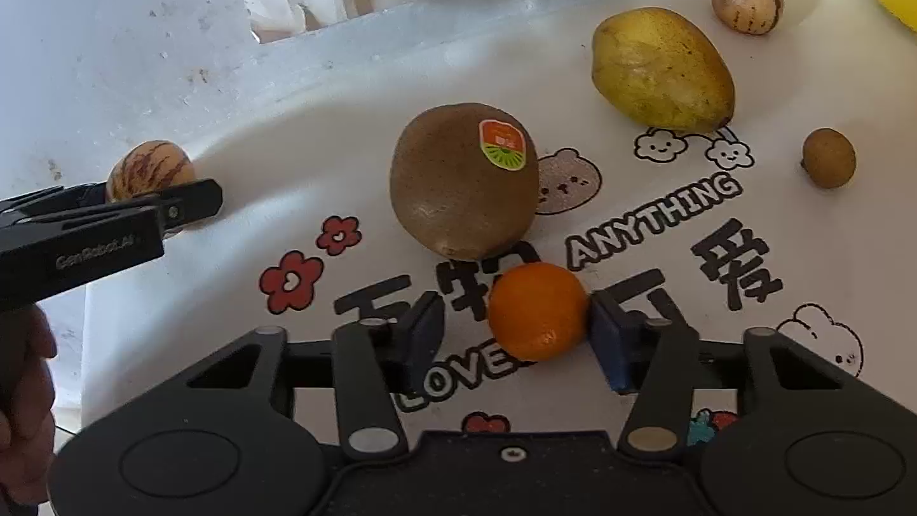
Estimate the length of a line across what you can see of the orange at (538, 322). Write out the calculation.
Physical size ≈ 3.2 cm
Endpoints: (538, 262), (538, 360)
Size in pixels = 360 − 262 = 98 px
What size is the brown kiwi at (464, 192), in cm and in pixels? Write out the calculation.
Physical size ≈ 5.7 cm
Endpoints: (464, 103), (464, 260)
Size in pixels = 260 − 103 = 157 px
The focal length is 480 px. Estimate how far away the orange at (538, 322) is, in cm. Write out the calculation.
Depth = focal length × physical size ÷ size in pixels = 480 × 3.2 ÷ 98 = 15.7 cm
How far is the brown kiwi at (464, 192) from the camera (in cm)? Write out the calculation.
Depth = focal length × physical size ÷ size in pixels = 480 × 5.7 ÷ 157 = 17.4 cm
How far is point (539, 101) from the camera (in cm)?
24.3
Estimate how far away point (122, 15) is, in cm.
18.6
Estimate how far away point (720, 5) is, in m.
0.266
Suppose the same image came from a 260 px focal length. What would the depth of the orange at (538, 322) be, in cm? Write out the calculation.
Depth = focal length × physical size ÷ size in pixels = 260 × 3.2 ÷ 98 = 8.5 cm
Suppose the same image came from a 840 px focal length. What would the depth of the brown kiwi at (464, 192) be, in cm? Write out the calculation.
Depth = focal length × physical size ÷ size in pixels = 840 × 5.7 ÷ 157 = 30.5 cm
